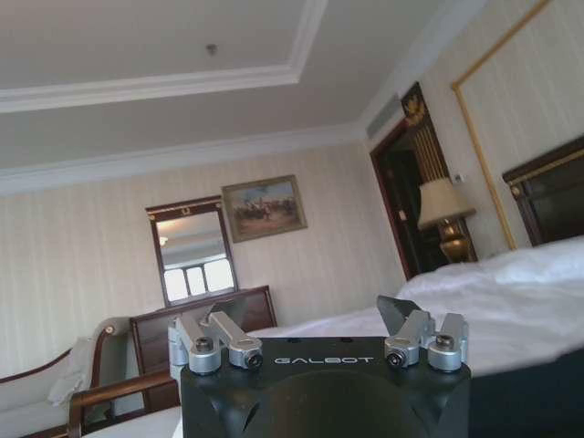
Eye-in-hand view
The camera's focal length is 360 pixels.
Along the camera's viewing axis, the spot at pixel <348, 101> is 3.7 m out.
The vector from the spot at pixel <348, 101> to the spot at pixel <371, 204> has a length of 1.1 m.
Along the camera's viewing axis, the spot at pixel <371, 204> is 4.1 m out.
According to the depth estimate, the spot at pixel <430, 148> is 3.1 m from the camera.
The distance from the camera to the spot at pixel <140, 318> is 2.9 m.
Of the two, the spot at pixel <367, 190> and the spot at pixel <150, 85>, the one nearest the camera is the spot at pixel <150, 85>.
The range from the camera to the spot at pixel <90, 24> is 2.1 m.
